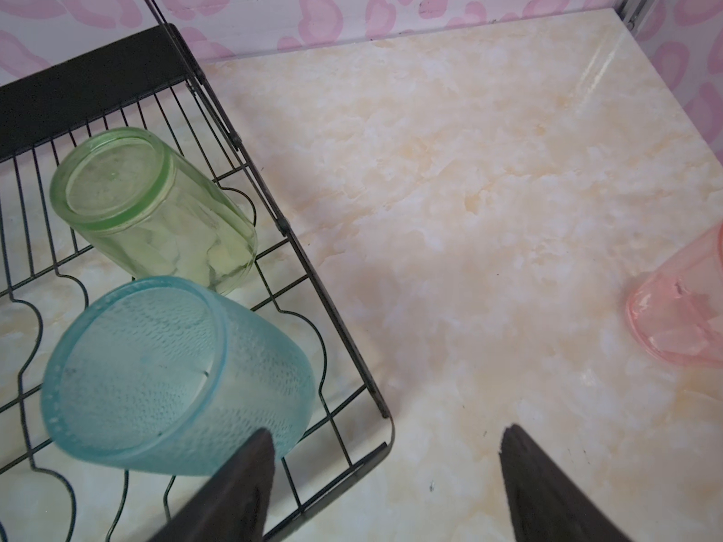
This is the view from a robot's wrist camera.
Where is the dish rack near <31, 272> vertically in the frame compared to the cup near <124, 361>, up or down?
Answer: up
Is the gripper to the right or left of the dish rack near <31, 272> in the image?
Answer: right
Answer farther or closer: relative to the camera, which way must the cup near <124, 361> move to reach the dish rack near <31, 272>?
Answer: farther
